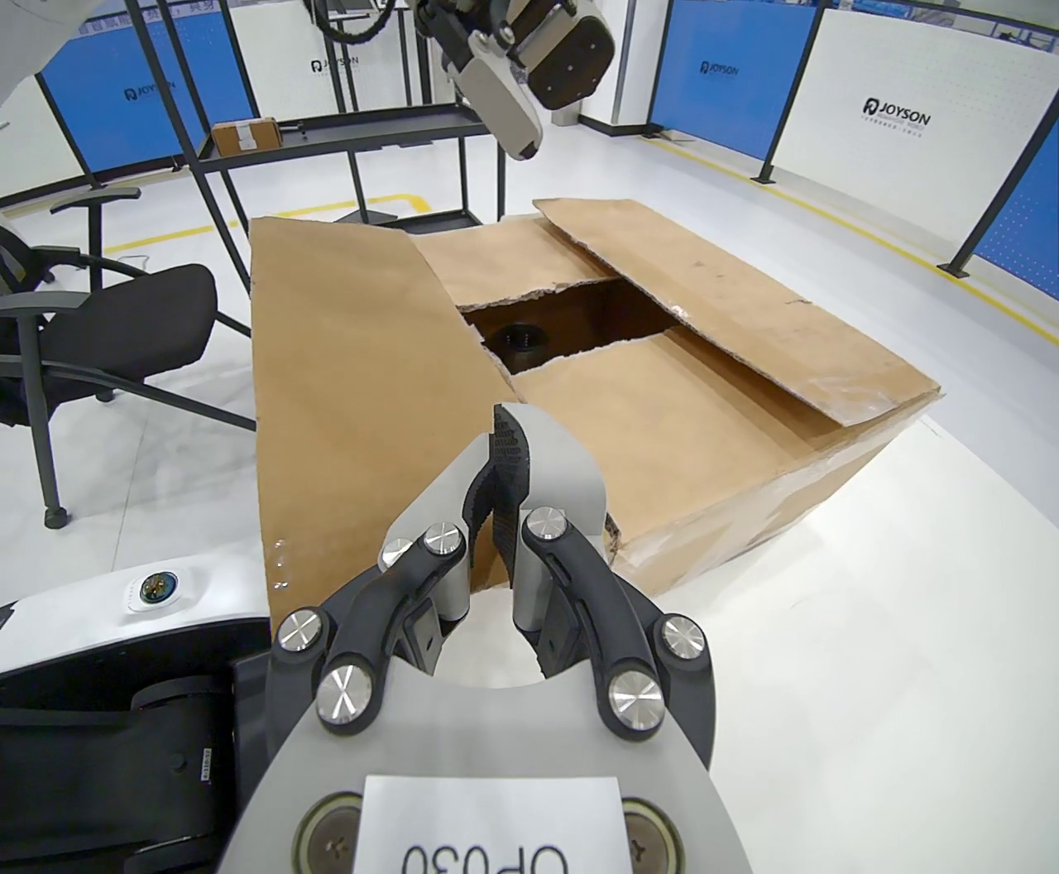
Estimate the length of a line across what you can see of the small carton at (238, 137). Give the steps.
True span ≈ 15.3 cm
Endpoints: (213, 141), (279, 132)
Span in the image = √((279 - 213)² + (141 - 132)²) = 67 px
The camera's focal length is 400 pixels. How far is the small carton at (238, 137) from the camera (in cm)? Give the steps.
Distance = focal length × true span / span in the image = 400 × 15.3 / 67 = 91.3 cm
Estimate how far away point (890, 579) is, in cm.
29.7
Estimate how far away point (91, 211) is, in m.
0.959
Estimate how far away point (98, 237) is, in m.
0.998
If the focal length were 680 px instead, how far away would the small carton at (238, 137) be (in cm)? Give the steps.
Distance = focal length × true span / span in the image = 680 × 15.3 / 67 = 155.3 cm
